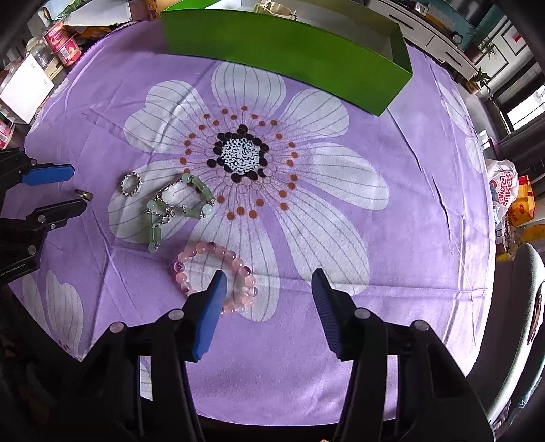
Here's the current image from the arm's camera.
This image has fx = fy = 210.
Input: How far does the spot at (x=303, y=48) lie from the point of view of this shot (centimetres)?
Output: ~14.5 centimeters
Input: Kindly provide the distance between the spot at (x=404, y=304) and the spot at (x=388, y=277). In centimetres, please.
Output: ~3.5 centimeters
Input: I want to know how far the spot at (x=200, y=302) is from the camera. In centimetres, please.
Output: ~8.4 centimeters
Input: Is the spot at (x=156, y=62) or the spot at (x=105, y=153) the nearer one?
Output: the spot at (x=105, y=153)
Input: depth from camera for the spot at (x=404, y=304)
In centimetres, please.
Output: ~15.3 centimeters
